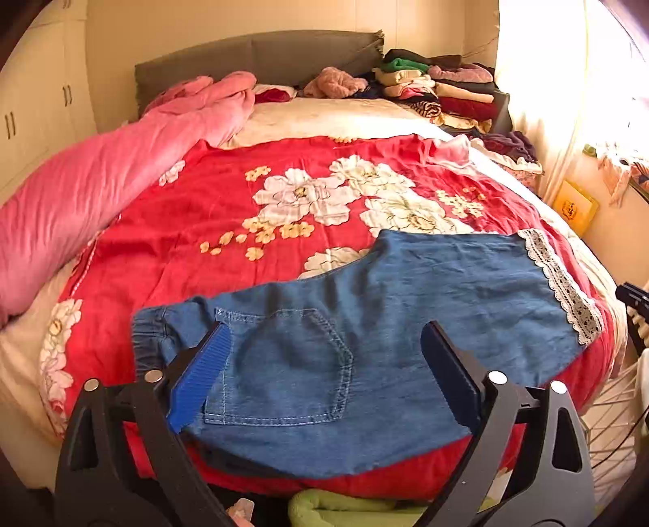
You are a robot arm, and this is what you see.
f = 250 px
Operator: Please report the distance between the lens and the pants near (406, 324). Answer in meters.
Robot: 0.214
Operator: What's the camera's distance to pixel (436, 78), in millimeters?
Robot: 1332
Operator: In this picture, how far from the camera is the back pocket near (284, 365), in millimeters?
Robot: 186
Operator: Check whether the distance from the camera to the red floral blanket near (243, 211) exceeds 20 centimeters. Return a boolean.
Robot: True
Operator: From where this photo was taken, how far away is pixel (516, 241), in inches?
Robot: 11.3
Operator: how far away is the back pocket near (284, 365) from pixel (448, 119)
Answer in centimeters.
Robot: 185.9
